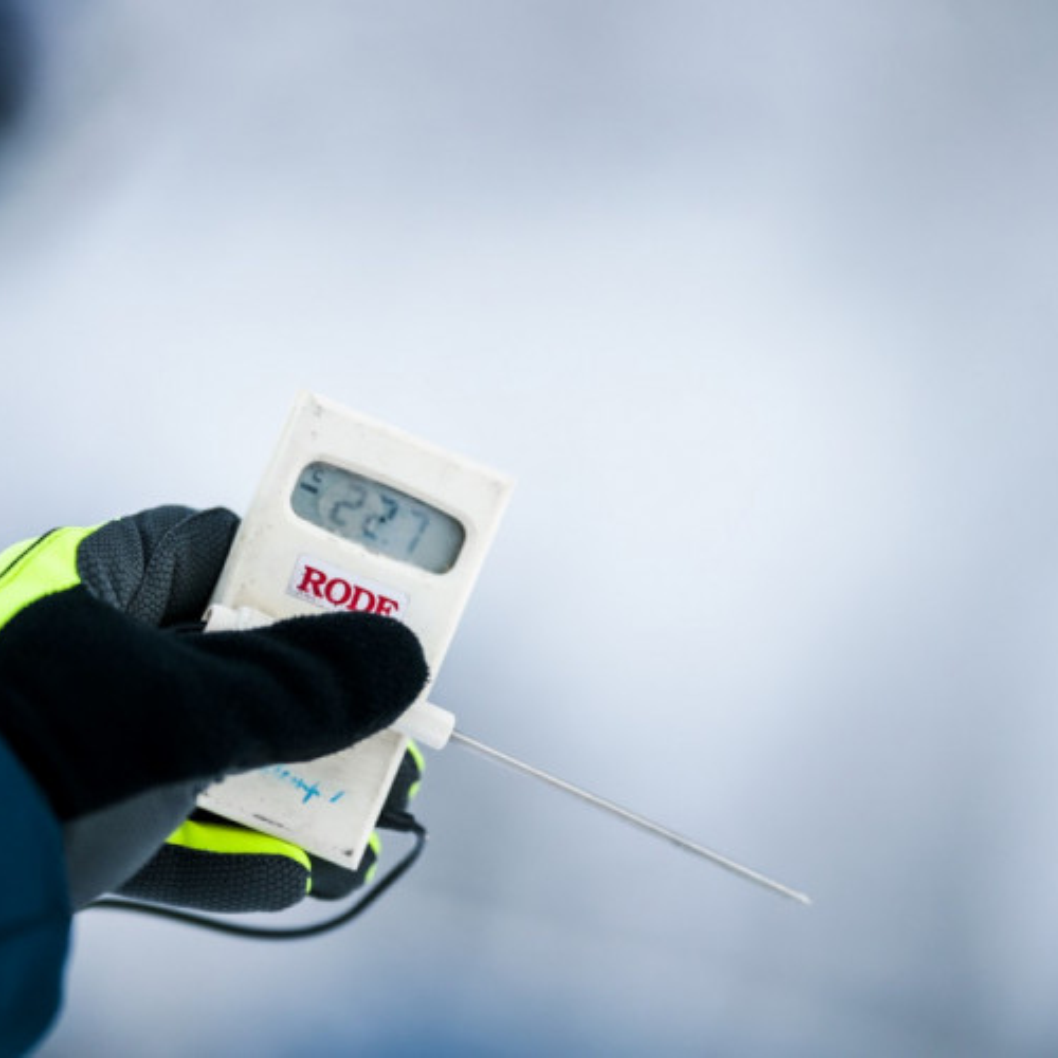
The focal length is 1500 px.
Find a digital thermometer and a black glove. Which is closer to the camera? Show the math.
Digital thermometer: at (373, 563), depth ≈ 36.7 cm
Black glove: at (151, 678), depth ≈ 29.0 cm
Compare the depths: 29.0 < 36.7
Closer to the camera: black glove
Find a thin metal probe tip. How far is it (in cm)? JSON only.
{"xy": [633, 819], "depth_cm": 37.2}
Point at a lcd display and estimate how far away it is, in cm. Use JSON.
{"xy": [377, 517], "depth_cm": 37.2}
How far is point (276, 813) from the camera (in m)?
0.370
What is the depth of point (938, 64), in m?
0.454
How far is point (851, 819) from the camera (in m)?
0.470
